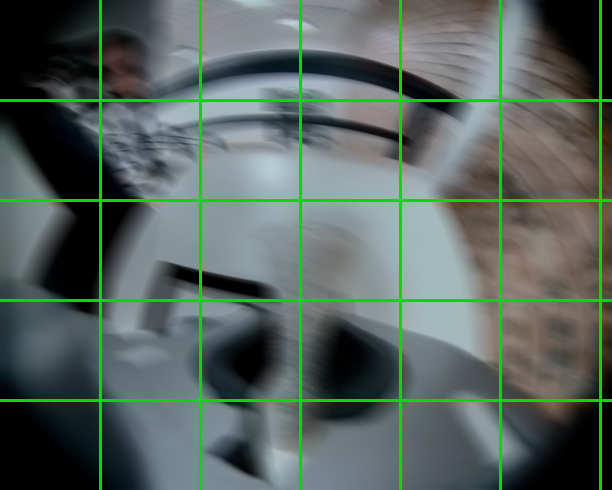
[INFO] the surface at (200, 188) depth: 218 mm.
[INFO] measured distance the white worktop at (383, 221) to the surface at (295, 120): 564 mm.
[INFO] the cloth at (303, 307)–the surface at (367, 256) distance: 114 mm.
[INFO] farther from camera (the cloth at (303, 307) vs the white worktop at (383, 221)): The white worktop.
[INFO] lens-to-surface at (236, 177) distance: 231 mm.
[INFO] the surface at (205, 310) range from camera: 124 mm.
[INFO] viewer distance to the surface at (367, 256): 166 mm.
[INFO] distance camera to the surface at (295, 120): 479 mm.
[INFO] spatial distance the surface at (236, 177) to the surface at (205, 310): 216 mm.
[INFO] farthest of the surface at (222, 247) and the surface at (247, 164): The surface at (247, 164).
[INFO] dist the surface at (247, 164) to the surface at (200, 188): 100 mm.
